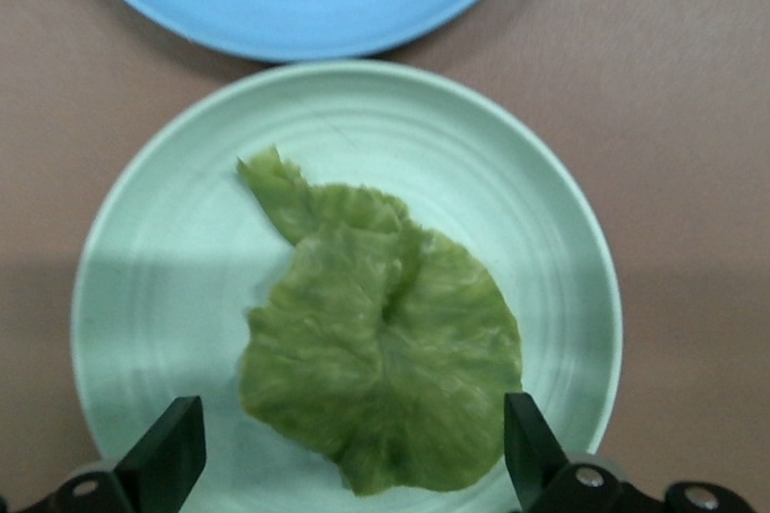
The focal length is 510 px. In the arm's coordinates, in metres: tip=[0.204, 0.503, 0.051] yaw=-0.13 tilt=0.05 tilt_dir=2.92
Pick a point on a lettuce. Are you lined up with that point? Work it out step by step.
Lettuce: at (381, 361)
Where the gripper would land: (362, 366)
Gap right in the picture: about 0.007 m
Gap up in the picture: about 0.002 m
Picture right, in the arm's axes = (cos(yaw), sin(yaw)) = (cos(-0.13), sin(-0.13)) = (0.992, -0.130)
Picture up, in the arm's axes = (-sin(yaw), cos(yaw)) = (0.130, 0.992)
Move = gap right * picture right + gap up * picture up = 0.007 * (0.992, -0.130) + 0.002 * (0.130, 0.992) = (0.007, 0.001) m
New position = tip + move = (0.204, 0.503) + (0.007, 0.001) = (0.211, 0.504) m
Length of the move = sqrt(0.007^2 + 0.001^2) = 0.007 m
Lined up (within 0.02 m)? 0.007 < 0.02, so yes
